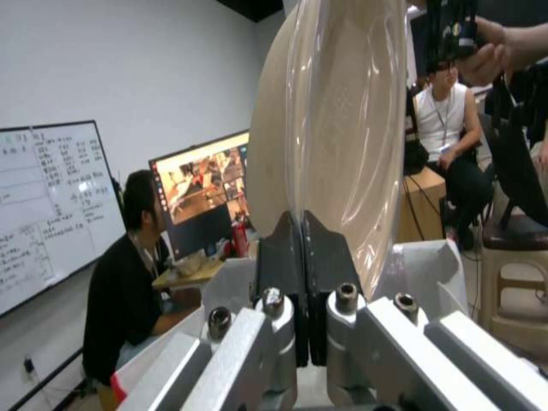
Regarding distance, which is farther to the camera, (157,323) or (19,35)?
(19,35)

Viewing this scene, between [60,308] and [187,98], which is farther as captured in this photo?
[187,98]

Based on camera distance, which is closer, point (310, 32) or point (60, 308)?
point (310, 32)

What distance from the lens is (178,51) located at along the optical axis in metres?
3.78

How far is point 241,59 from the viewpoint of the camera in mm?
5448

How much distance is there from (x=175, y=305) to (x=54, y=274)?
1.19 meters

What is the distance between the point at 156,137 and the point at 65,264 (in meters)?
1.46

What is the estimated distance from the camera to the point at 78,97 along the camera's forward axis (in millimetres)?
2434

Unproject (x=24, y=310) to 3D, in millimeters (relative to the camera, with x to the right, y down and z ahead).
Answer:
(-1767, 547, 1955)

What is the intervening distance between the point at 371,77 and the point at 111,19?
11.353 ft

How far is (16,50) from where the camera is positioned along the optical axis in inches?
81.26

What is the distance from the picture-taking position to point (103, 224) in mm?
2394

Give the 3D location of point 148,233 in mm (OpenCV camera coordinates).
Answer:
(-653, 98, 1445)

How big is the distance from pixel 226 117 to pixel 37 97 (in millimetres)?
2758

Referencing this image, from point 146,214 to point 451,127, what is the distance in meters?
2.27

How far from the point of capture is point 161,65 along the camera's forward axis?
3.43m

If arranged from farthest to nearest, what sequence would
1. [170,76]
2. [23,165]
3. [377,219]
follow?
[170,76] > [23,165] > [377,219]

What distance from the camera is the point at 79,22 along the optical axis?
254.2 centimetres

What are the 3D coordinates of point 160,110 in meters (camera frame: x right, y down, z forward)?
(-1.353, -0.876, 3.308)

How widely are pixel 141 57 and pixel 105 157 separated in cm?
113.6

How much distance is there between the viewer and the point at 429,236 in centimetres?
141.5

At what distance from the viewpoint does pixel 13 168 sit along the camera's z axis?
73.90 inches

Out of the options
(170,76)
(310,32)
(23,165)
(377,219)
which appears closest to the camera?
(310,32)
